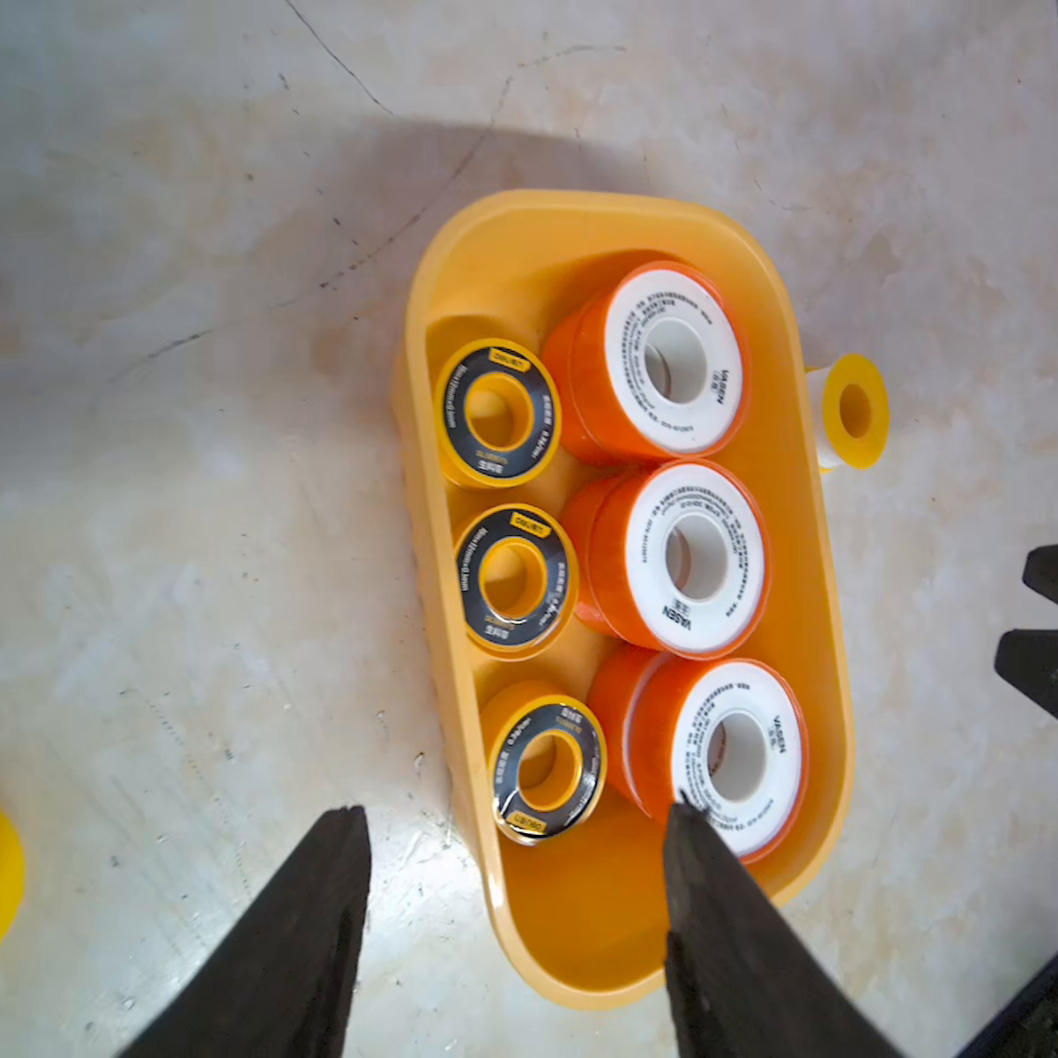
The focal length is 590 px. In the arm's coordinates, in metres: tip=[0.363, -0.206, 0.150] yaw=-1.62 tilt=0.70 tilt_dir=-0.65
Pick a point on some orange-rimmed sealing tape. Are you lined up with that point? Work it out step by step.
Orange-rimmed sealing tape: at (646, 358)
Spot straight below the gripper: (345, 690)
Gap right in the image: about 0.107 m
Gap up in the image: about 0.117 m
Image right, in the arm's axes = (cos(yaw), sin(yaw)) = (cos(-1.62), sin(-1.62)) = (-0.049, -0.999)
Image up, in the arm's axes = (-sin(yaw), cos(yaw)) = (0.999, -0.049)
Move = gap right * image right + gap up * image up = 0.107 * (-0.049, -0.999) + 0.117 * (0.999, -0.049) = (0.112, -0.113) m
Target = tip + move = (0.363, -0.206) + (0.112, -0.113) = (0.475, -0.319) m
Distance to move = sqrt(0.112^2 + (-0.113)^2) = 0.159 m
Lined up (within 0.02 m)? 0.159 >= 0.02, so no
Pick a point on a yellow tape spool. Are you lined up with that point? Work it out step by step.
Yellow tape spool: at (845, 387)
Spot straight below the gripper: (345, 690)
Gap right in the image: about 0.258 m
Gap up in the image: about 0.130 m
Image right, in the arm's axes = (cos(yaw), sin(yaw)) = (cos(-1.62), sin(-1.62)) = (-0.049, -0.999)
Image up, in the arm's axes = (-sin(yaw), cos(yaw)) = (0.999, -0.049)
Move = gap right * image right + gap up * image up = 0.258 * (-0.049, -0.999) + 0.130 * (0.999, -0.049) = (0.117, -0.264) m
Target = tip + move = (0.363, -0.206) + (0.117, -0.264) = (0.480, -0.470) m
Distance to move = sqrt(0.117^2 + (-0.264)^2) = 0.289 m
Lined up (within 0.02 m)? 0.289 >= 0.02, so no
